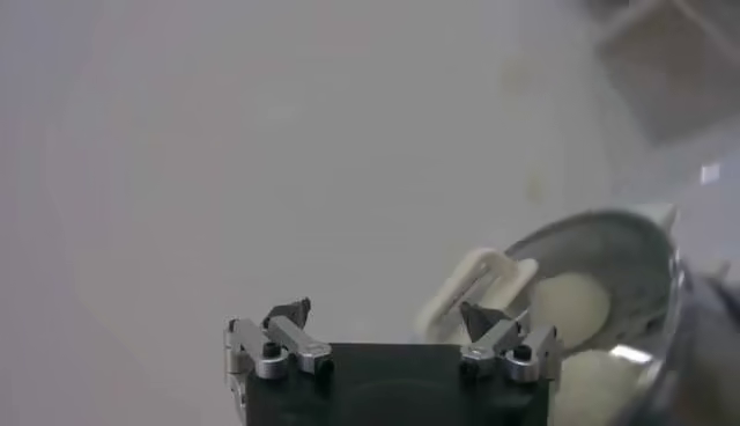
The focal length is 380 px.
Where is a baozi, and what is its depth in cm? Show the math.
Position in the image: (570, 310)
Edges: (539, 282), (599, 329)
Apparent size = sqrt((599 - 539)^2 + (329 - 282)^2) = 76 px
Physical size ≈ 7.7 cm
Depth = focal length * physical size / apparent size = 380 * 7.7 / 76 = 38.5 cm
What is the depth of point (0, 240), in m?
0.557
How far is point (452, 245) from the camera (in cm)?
69.9
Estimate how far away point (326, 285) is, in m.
0.642
